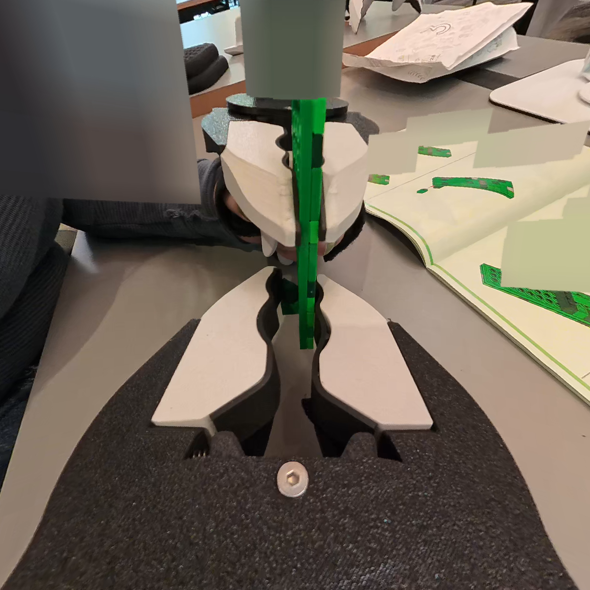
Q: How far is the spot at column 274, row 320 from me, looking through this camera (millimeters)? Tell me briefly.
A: The depth is 104 mm.
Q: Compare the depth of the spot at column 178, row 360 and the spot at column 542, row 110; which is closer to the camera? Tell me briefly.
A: Pretty sure it's the spot at column 178, row 360.
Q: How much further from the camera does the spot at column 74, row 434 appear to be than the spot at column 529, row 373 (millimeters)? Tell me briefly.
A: Just about 24 mm.
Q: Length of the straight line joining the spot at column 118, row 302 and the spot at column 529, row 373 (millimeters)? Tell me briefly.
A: The distance is about 304 mm.
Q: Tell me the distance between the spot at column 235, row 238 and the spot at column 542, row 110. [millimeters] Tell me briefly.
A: Best guess: 373 mm.
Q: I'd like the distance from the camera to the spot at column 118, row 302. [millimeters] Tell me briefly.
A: Depth: 239 mm.
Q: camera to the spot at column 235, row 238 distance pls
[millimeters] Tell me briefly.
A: Its depth is about 235 mm.
